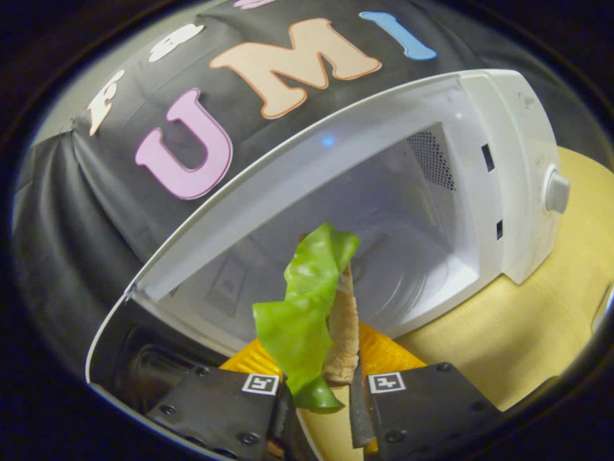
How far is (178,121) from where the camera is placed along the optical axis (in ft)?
1.27

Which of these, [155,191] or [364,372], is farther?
[155,191]

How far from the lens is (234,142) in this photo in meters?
0.43

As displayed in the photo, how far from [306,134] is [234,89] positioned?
482 millimetres

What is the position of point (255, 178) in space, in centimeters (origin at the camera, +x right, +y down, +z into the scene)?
(-2.5, -2.9, 9.4)

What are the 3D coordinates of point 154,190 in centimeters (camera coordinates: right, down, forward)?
(-43.8, -13.1, 44.8)

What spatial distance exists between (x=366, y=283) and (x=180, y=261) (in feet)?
0.68

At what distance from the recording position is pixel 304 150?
0.289 ft

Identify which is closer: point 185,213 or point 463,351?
point 463,351

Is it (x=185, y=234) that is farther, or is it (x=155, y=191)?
(x=155, y=191)

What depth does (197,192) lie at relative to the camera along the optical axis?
1.588ft

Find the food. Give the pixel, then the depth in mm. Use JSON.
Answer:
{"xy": [309, 314], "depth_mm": 80}

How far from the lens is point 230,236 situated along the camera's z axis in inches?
4.29

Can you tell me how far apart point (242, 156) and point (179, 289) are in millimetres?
401

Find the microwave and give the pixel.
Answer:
(511, 173)

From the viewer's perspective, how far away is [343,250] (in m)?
0.11

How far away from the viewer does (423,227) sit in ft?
0.79

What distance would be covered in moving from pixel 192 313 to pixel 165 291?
4.5 cm

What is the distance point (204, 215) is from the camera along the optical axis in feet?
0.33
